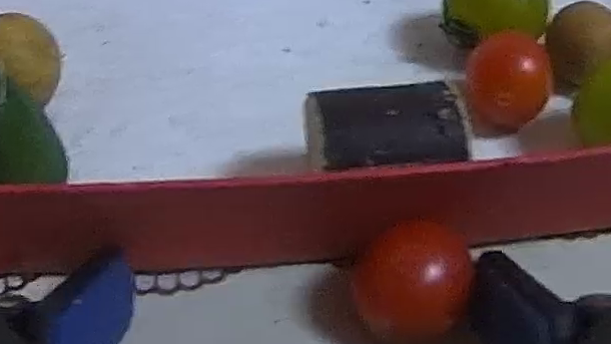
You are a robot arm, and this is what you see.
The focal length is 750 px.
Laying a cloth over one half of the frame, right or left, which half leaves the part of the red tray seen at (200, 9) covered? left
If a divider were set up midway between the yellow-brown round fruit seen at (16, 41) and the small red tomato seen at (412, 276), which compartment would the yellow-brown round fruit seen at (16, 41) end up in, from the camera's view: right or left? left
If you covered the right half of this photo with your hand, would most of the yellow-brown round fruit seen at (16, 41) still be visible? yes
